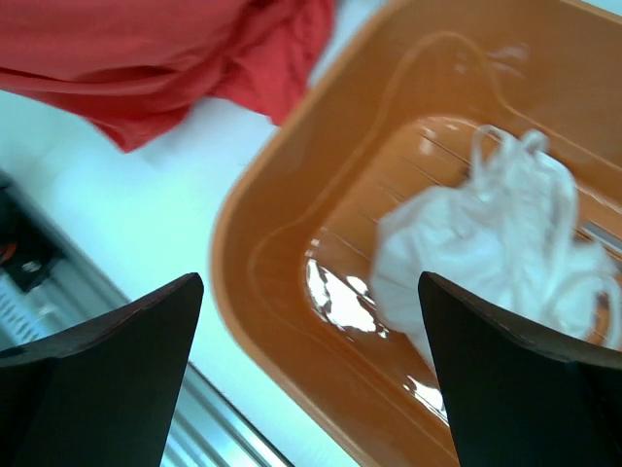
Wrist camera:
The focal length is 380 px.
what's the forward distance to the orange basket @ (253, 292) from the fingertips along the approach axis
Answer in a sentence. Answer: The gripper's remaining advance to be level with the orange basket @ (253, 292) is 57 mm.
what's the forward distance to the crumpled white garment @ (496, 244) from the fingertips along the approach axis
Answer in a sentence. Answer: The gripper's remaining advance to be level with the crumpled white garment @ (496, 244) is 98 mm.
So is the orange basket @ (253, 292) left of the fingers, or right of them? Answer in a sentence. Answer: Relative to the gripper, the orange basket @ (253, 292) is on the left.
